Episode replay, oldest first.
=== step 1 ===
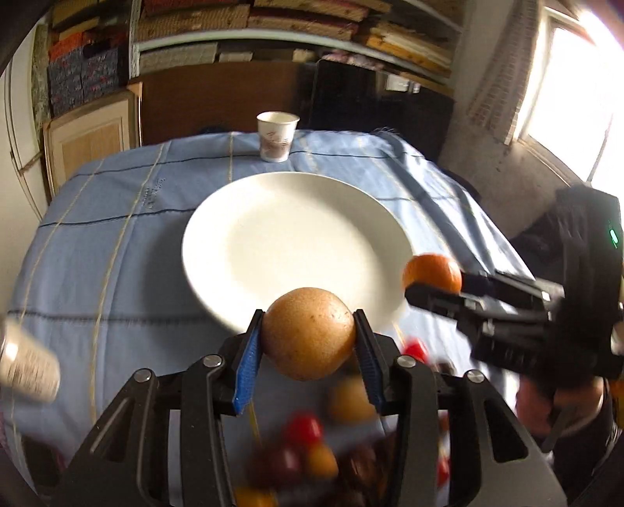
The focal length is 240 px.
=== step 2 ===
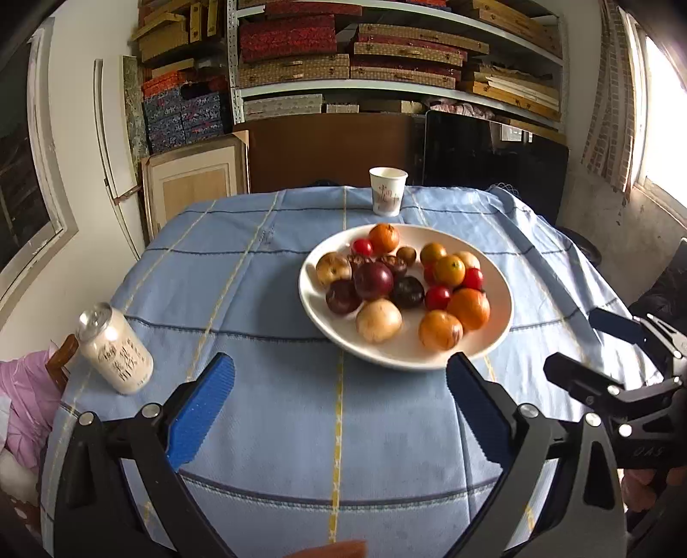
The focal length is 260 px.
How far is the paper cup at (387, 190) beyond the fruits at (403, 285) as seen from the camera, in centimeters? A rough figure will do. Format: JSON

{"result_cm": 17}

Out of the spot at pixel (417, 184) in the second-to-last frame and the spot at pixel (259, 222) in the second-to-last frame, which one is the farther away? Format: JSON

{"result": "spot at pixel (417, 184) in the second-to-last frame"}

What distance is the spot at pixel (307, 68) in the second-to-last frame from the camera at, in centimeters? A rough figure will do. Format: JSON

{"result_cm": 93}

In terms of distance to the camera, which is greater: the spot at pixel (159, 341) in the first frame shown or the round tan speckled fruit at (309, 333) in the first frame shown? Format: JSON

{"result": "spot at pixel (159, 341) in the first frame shown"}

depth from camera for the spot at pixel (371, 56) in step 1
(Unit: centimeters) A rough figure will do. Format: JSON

{"result_cm": 98}

